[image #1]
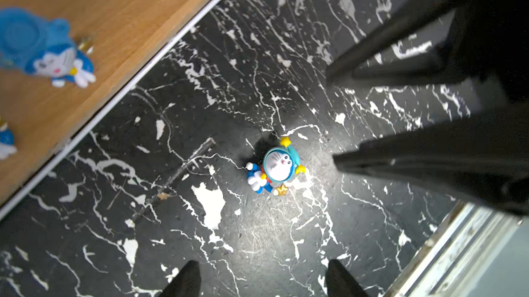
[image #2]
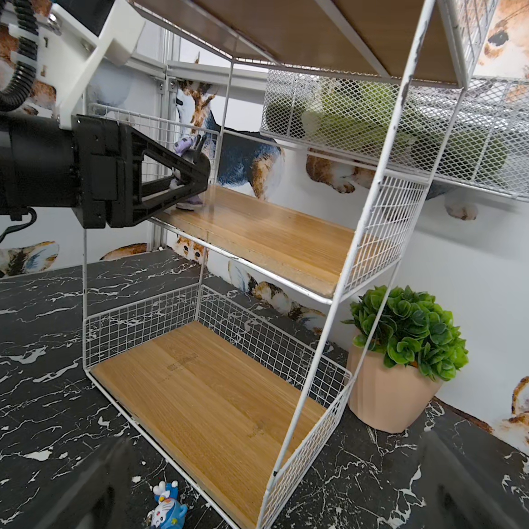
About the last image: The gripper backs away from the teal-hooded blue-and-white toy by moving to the right.
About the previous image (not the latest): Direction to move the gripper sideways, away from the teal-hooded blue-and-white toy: right.
